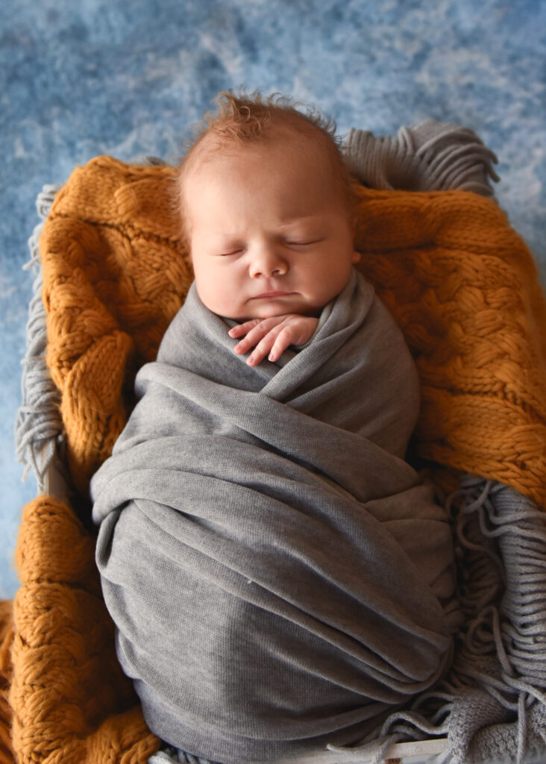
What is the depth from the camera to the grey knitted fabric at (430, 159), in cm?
73.2
